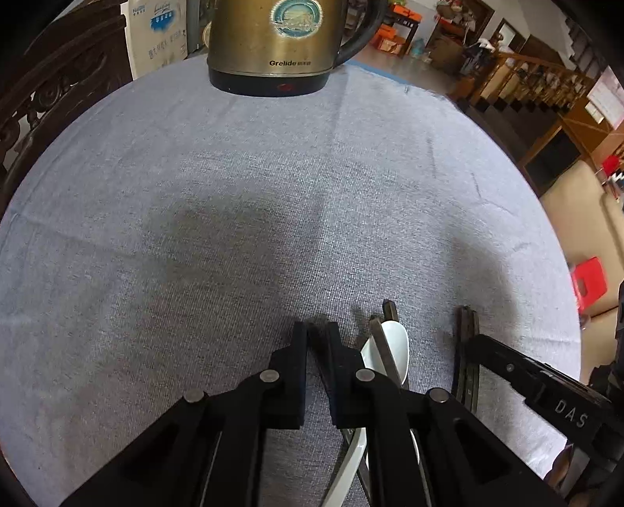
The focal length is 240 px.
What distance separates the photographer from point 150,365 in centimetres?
9.9

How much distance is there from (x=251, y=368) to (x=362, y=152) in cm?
19.2

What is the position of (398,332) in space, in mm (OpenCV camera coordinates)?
(51, 46, 130)

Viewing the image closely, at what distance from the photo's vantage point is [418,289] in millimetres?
152

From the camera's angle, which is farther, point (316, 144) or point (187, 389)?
point (316, 144)

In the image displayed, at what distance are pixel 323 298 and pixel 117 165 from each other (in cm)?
20.6

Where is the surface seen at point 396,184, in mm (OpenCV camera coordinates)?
(72, -60, 192)

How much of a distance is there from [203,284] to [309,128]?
0.17 meters

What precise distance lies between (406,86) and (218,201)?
37.8 centimetres

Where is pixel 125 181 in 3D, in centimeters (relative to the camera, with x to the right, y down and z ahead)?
(-14.8, -6.0, 14.4)

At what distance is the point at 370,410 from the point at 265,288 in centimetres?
8.8

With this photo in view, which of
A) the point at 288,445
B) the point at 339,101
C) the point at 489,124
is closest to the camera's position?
the point at 288,445

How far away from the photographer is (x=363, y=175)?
0.19 m

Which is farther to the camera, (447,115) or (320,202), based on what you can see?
(447,115)

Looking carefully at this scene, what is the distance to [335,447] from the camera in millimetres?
100

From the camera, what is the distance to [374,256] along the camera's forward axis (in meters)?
0.16

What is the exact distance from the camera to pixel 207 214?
0.14 m

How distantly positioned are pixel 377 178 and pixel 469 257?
0.10m

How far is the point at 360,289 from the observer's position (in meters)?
0.14

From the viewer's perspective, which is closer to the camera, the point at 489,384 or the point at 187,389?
the point at 187,389

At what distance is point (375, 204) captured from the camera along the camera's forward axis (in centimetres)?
17.6

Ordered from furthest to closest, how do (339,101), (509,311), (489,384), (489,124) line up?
1. (489,124)
2. (339,101)
3. (509,311)
4. (489,384)

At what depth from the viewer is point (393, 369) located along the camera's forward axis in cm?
11.8
